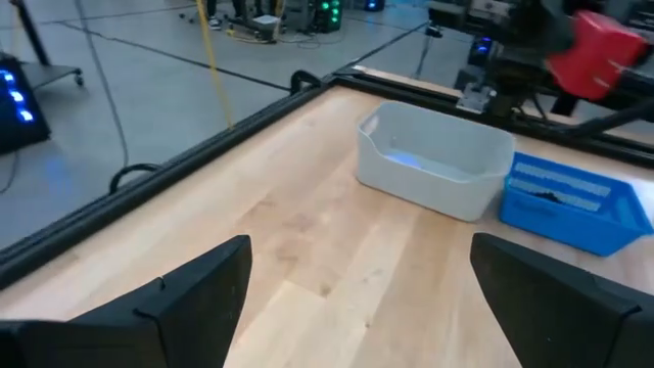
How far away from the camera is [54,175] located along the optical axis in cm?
172.6

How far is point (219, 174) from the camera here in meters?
0.46

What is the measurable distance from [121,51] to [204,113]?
1.77m

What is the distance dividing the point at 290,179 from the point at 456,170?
10.29 inches

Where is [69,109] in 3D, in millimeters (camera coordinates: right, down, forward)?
(-1817, -542, 2290)

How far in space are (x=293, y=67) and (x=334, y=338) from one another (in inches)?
133.74

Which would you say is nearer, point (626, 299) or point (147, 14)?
point (626, 299)

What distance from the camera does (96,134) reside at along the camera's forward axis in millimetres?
2066

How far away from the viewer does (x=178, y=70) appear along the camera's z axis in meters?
3.08

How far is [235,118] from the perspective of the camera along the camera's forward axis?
2402mm

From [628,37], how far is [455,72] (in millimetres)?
3507

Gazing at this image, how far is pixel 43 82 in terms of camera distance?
2.30m

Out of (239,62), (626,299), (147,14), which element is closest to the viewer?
(626,299)

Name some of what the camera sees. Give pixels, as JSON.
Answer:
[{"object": "clear tray", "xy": [434, 157]}]

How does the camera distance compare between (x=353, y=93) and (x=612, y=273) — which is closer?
(x=612, y=273)

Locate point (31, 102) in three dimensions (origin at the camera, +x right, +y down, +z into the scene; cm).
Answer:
(-175.3, -49.7, 192.3)

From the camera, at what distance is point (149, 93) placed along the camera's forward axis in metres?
2.62

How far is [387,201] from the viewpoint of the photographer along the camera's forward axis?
0.45m
